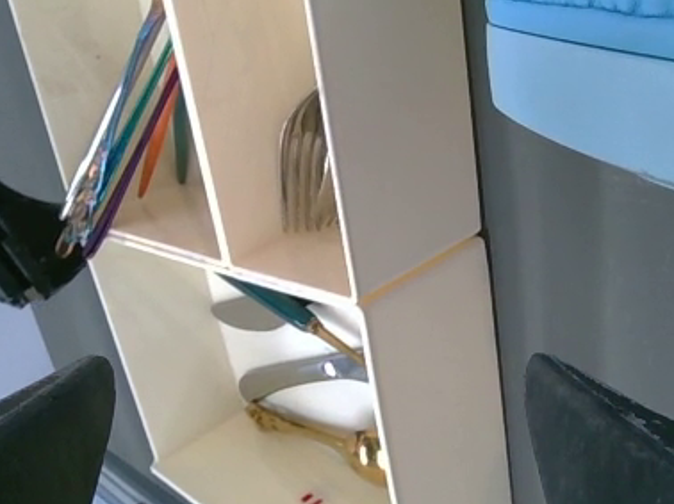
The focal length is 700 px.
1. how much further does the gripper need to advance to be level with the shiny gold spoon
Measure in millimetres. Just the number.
85
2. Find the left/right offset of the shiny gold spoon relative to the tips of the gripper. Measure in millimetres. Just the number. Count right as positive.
+18
